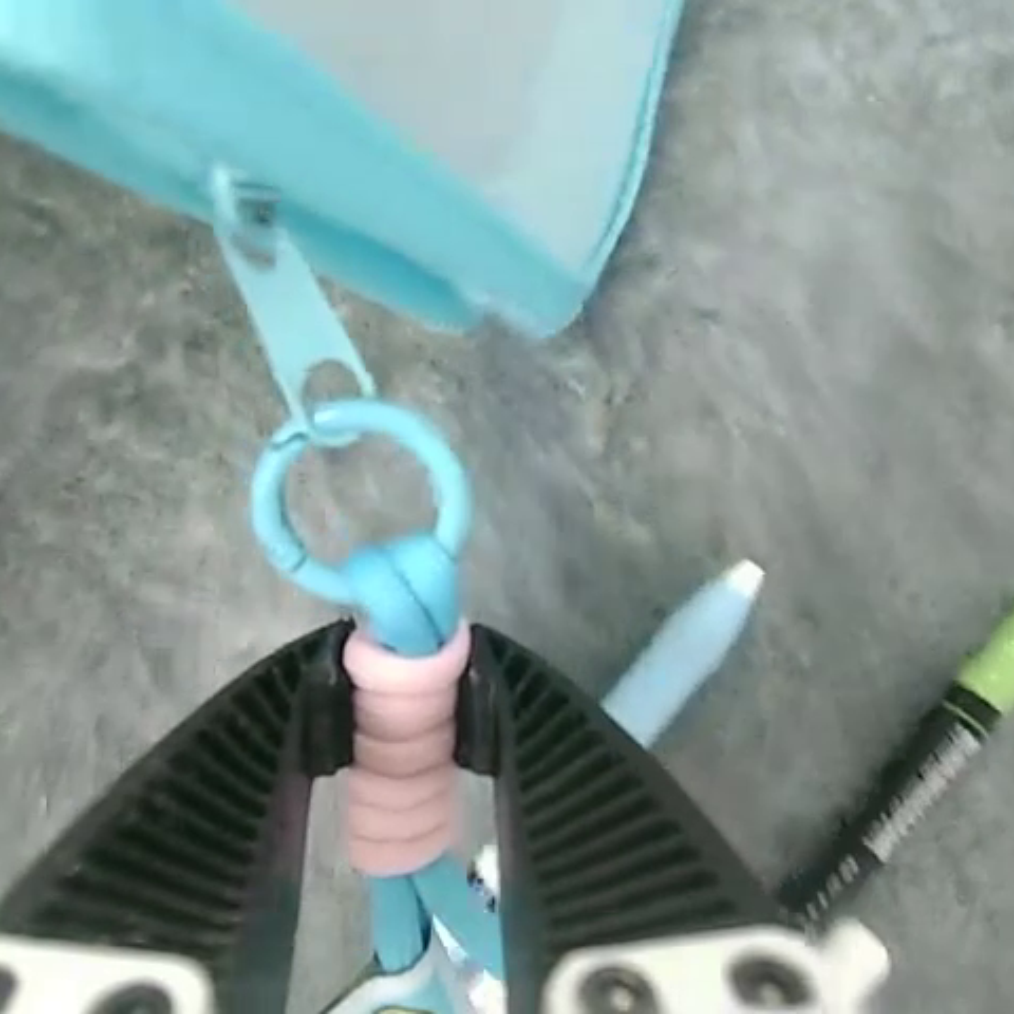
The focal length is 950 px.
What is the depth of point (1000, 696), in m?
0.176
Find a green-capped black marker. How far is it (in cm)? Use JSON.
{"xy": [936, 763], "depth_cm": 17.6}
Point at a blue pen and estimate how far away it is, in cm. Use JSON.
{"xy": [683, 634], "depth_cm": 17.1}
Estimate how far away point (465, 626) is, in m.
0.135
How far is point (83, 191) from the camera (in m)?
0.161
